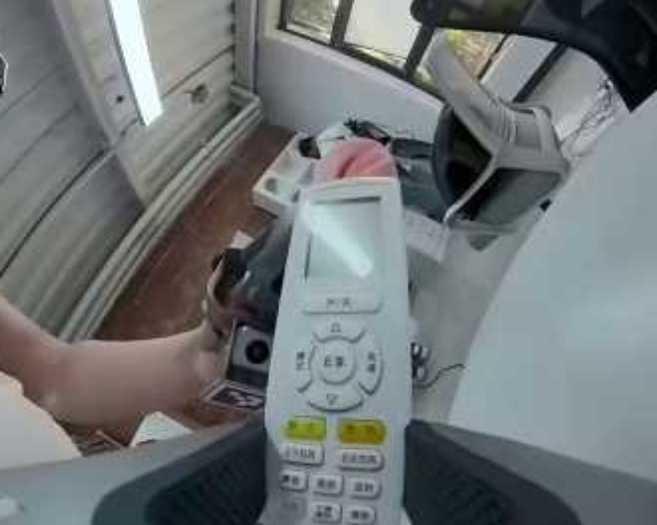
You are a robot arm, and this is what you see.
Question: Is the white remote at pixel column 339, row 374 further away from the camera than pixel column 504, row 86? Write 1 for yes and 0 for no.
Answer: 0

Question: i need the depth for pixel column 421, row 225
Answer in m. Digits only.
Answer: 3.05

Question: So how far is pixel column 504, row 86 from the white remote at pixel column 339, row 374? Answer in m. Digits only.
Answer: 3.54

